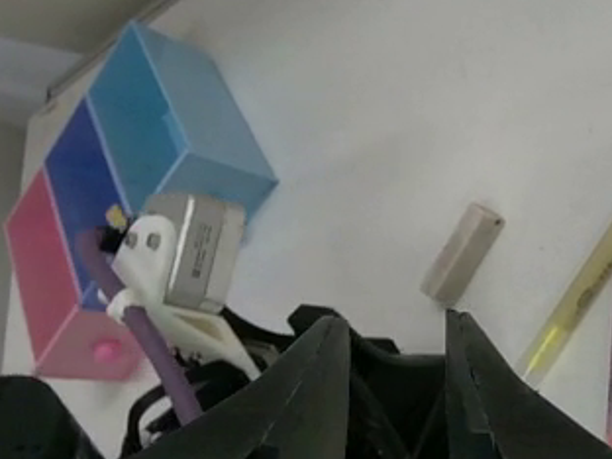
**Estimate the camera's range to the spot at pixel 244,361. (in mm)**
It's 292 mm away.

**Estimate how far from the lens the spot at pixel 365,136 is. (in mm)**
Close to 493 mm.

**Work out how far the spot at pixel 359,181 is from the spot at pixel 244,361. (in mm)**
Close to 218 mm.

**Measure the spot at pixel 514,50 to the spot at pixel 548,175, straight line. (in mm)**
It's about 80 mm.

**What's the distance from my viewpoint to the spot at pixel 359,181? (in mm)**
The spot at pixel 359,181 sits about 487 mm away.

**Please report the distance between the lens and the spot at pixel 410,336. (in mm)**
Around 428 mm.

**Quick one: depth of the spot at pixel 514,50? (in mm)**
416 mm, roughly.

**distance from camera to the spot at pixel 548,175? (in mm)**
It's roughly 382 mm from the lens.

